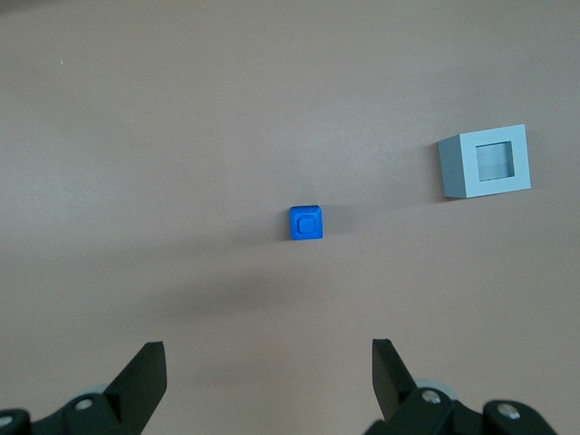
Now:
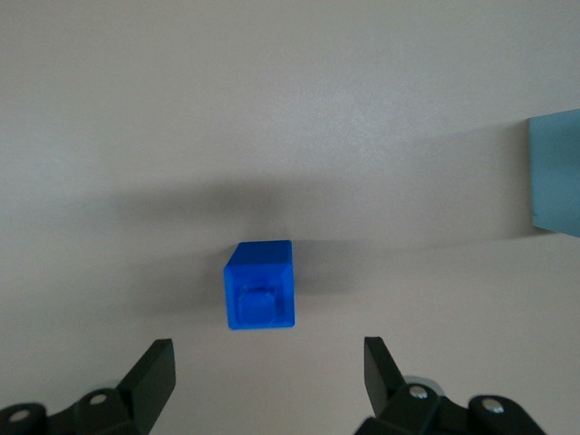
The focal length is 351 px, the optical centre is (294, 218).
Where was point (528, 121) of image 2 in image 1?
[437, 143]
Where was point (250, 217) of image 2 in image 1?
[298, 193]
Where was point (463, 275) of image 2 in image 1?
[410, 223]
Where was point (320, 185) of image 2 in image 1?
[333, 176]
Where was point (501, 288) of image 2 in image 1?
[431, 230]
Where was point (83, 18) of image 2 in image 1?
[218, 98]
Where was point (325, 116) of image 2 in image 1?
[335, 142]
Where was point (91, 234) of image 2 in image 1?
[216, 203]
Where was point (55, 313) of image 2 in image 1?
[194, 245]
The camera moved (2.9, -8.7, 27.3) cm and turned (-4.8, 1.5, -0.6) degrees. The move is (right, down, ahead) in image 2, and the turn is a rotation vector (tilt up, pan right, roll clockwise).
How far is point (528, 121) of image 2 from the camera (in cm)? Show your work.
In image 1: (437, 143)
Lens distortion: small
Without the rotation = (437, 143) rotated by (4.8, -1.5, 0.6) degrees = (430, 114)
Parallax in x = 430 - 528 = -98 px
Pixels from centre = 430 - 294 = 136 px
Depth = (focal length · move right - pixels from centre · move ahead) / parallax = (351 · 2.9 - 136 · 27.3) / (-98) = (1017.9 - 3712.8) / (-98) = -2694.9 / (-98) = 27.5 cm
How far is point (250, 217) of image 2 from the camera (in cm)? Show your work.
In image 1: (298, 193)
Lens distortion: small
Without the rotation = (298, 193) rotated by (4.8, -1.5, 0.6) degrees = (289, 163)
Parallax in y = 163 - 217 = -54 px
Pixels from centre = 163 - 218 = -55 px
Depth = (focal length · move down - pixels from centre · move ahead) / parallax = (351 · (-8.7) - (-55) · 27.3) / (-54) = (-3053.7 - (-1501.5)) / (-54) = -1552.2 / (-54) = 28.7 cm
